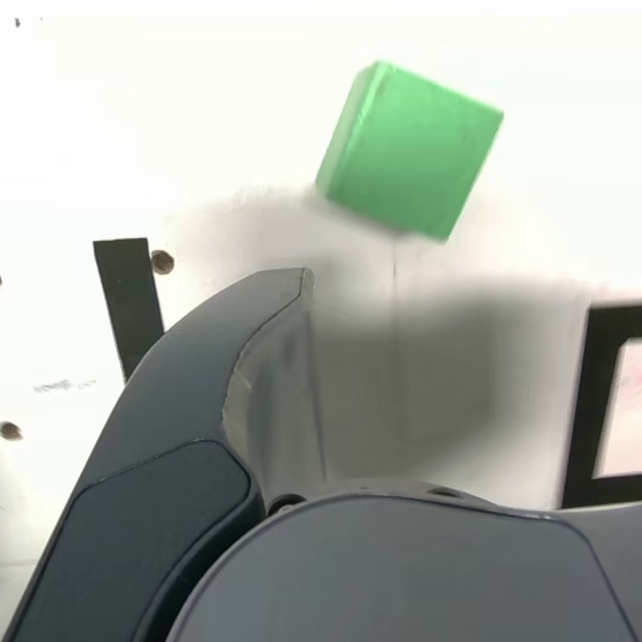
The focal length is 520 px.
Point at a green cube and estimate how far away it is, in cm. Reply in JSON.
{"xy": [417, 154], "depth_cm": 14.6}
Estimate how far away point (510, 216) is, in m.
0.196
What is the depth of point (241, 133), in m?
0.179
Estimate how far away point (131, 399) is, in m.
0.084
